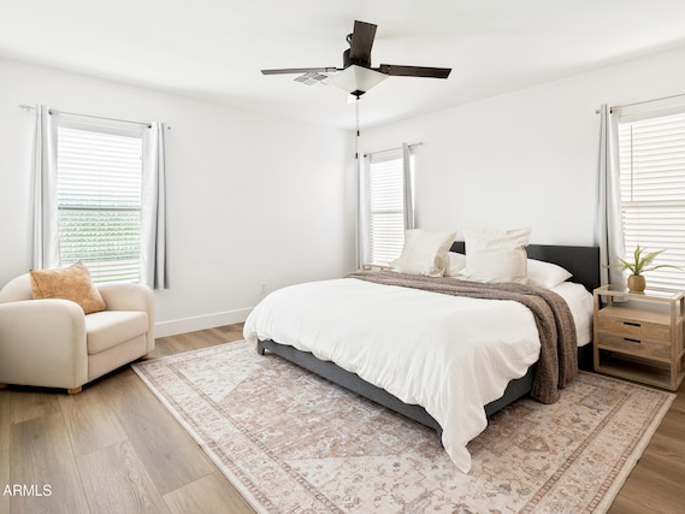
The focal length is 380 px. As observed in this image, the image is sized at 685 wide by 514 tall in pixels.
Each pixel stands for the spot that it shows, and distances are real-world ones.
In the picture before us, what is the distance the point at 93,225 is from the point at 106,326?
4.42 ft

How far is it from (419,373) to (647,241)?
2.64m

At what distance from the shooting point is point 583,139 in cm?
354

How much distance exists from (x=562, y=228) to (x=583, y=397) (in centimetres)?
177

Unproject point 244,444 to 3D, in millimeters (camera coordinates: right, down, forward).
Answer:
(-535, 1034, 2118)

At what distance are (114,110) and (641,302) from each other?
17.1ft

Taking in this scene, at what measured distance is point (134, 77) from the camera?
371cm

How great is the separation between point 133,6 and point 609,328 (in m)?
4.10

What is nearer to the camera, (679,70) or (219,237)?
(679,70)

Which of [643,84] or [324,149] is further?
[324,149]

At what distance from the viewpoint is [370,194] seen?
18.5ft

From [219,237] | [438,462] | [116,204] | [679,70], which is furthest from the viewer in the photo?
[219,237]

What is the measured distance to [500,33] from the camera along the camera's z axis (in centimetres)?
277

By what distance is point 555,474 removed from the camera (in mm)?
1808

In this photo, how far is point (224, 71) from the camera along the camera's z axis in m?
3.53

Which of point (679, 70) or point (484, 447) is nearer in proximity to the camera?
point (484, 447)

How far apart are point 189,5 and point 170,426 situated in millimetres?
2643

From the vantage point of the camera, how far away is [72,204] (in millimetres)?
3656

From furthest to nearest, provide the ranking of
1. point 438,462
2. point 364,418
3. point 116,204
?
point 116,204, point 364,418, point 438,462

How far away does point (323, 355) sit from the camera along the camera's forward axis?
2625 mm

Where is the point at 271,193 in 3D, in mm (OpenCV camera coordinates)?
(-926, -836, 5024)

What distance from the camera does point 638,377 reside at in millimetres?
2888

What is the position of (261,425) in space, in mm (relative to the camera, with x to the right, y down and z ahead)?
(-486, 1018, 2322)
